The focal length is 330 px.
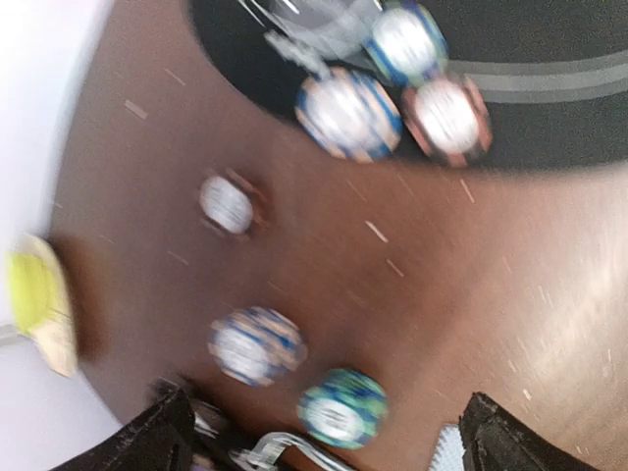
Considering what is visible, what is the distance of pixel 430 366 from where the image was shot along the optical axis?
0.173 m

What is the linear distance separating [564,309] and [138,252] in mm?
321

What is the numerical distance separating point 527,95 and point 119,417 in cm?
51.4

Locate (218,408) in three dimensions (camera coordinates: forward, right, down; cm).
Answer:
(24.1, -8.6, 13.4)

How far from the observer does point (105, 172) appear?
11.24 inches

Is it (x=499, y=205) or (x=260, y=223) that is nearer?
(x=499, y=205)

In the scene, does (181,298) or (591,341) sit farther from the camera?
(181,298)

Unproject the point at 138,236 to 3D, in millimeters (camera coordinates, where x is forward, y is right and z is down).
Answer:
(266, -165, -8)

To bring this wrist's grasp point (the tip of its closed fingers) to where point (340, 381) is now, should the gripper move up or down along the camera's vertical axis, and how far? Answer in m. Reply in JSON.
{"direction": "down", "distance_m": 0.027}

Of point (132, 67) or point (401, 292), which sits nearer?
point (401, 292)

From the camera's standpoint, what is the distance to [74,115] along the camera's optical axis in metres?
0.320

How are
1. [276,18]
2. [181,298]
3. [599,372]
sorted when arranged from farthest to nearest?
[181,298] > [276,18] > [599,372]

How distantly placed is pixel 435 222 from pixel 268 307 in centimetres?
11.8

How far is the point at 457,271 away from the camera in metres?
0.163

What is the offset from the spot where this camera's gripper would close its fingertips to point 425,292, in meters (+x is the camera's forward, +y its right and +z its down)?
(0.078, 0.054, -0.027)

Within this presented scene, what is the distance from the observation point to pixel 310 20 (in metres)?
0.172

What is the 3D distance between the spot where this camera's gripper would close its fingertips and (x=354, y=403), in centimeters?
8.4

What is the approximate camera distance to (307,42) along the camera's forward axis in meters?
0.176

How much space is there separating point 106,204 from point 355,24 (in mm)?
284

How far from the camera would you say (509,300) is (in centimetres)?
15.2

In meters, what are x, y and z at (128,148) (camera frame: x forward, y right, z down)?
(0.266, -0.183, -0.091)

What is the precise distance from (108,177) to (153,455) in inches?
11.91

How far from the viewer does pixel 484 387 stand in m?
0.160

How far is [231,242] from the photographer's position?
8.68 inches

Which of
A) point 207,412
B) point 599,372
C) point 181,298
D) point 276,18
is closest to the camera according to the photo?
point 599,372

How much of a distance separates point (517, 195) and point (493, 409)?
0.112 metres

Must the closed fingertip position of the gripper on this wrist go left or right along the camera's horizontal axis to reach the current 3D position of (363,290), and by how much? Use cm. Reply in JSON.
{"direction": "right", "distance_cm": 2.2}
